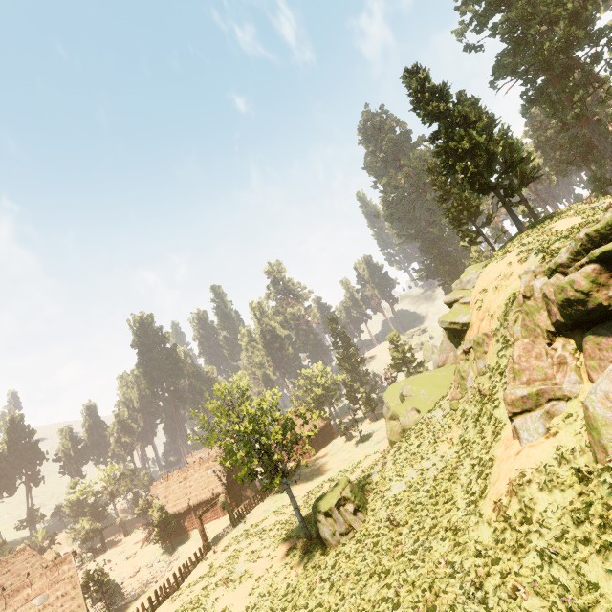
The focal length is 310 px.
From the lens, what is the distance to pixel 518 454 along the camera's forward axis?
11.8 metres

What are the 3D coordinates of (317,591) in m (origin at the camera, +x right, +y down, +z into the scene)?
(0.61, 14.47, 15.51)

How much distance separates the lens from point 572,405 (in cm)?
1157

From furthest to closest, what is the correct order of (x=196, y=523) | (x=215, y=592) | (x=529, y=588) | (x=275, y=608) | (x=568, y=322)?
(x=196, y=523) > (x=215, y=592) > (x=275, y=608) > (x=568, y=322) > (x=529, y=588)

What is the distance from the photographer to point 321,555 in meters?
18.3

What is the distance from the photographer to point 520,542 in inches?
382

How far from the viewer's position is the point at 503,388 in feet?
52.1

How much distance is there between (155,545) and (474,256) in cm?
7106

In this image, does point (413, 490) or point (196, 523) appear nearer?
point (413, 490)

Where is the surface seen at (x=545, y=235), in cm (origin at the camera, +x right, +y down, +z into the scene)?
(1432, -420, 1830)

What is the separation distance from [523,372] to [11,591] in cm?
4505

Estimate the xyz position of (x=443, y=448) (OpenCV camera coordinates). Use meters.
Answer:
(8.50, 8.80, 18.95)

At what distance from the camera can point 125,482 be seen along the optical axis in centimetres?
6712

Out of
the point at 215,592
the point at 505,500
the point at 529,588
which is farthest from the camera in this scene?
the point at 215,592

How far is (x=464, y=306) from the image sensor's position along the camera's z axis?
2266 cm

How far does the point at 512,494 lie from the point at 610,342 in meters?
6.45

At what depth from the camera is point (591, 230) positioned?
1112 cm

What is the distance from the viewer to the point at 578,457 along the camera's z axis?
9969 mm

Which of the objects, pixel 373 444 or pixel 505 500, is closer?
pixel 505 500

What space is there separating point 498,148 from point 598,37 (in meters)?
29.3

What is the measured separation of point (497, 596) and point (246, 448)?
13.7 m

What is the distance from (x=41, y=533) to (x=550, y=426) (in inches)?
3268

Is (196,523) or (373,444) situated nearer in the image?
(373,444)
